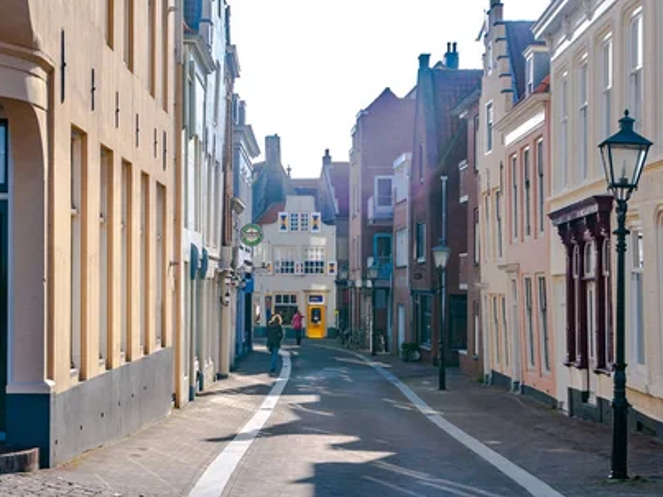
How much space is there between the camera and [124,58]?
657 inches

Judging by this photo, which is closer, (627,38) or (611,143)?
(611,143)

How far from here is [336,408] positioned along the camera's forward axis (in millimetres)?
23344

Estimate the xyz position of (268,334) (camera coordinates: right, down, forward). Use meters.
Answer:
(-2.03, 2.81, 37.46)

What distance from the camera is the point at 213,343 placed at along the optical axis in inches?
1291

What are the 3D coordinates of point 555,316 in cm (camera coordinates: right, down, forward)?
(488, 149, 2528)

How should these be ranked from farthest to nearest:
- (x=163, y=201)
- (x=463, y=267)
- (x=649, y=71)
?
(x=463, y=267) > (x=163, y=201) > (x=649, y=71)

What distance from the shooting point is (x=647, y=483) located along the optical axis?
12.7 m

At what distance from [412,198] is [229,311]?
48.9ft

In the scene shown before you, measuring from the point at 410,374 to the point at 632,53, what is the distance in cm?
2089

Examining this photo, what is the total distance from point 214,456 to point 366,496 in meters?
3.59

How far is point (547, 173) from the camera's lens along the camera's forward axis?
25.7 m

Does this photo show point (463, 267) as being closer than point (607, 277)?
No

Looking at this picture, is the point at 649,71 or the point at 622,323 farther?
the point at 649,71

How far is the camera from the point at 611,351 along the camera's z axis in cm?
2093

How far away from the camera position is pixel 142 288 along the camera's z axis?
18653 mm

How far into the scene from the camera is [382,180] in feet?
210

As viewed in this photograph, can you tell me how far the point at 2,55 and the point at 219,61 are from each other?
22.9 metres

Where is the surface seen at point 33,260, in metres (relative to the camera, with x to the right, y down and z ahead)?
(-2.97, 0.12, 11.45)

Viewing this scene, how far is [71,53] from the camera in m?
12.8

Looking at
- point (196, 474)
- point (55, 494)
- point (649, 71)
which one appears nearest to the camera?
point (55, 494)

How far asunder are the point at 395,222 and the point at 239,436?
38.3m

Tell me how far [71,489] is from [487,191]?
24403mm
